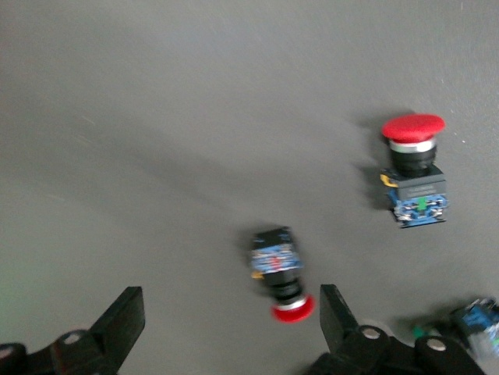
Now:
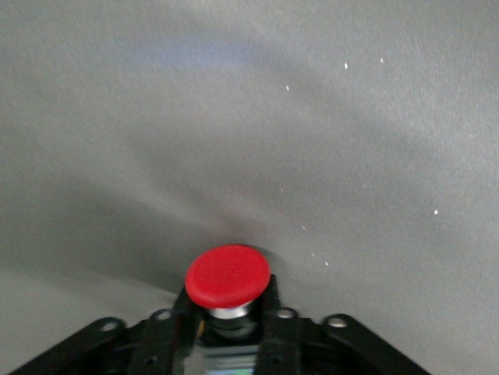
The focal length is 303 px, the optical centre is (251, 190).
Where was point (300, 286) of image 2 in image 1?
[442, 162]
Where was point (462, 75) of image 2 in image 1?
out of view
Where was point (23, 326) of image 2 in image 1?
[231, 187]
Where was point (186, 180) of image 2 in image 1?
[379, 73]
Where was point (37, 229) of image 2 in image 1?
[265, 108]
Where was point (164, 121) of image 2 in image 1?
[375, 30]
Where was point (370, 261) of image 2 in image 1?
out of view
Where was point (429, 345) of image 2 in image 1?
out of view
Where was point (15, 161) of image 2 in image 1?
[266, 56]
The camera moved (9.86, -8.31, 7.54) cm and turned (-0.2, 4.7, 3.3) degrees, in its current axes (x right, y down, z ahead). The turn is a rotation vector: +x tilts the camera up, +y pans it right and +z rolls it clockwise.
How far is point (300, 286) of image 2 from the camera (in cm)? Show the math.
Match in image 1: (442, 162)
Lens distortion: small
Without the rotation = (442, 162) rotated by (0.2, -4.7, -3.3) degrees = (407, 152)
Shift in y = 152 − 286 = -134 px
Pixels from centre = 152 − 190 = -38 px
Depth = (focal length × move down − pixels from centre × move ahead) ÷ shift = (303 × (-8.31) − (-38) × 7.54) ÷ (-134) = (-2517.93 − (-286.52)) ÷ (-134) = -2231.41 ÷ (-134) = 16.7 cm
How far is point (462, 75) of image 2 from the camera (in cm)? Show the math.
Match in image 1: out of view, so can't triangulate
Depth by eye ≈ 12.5 cm
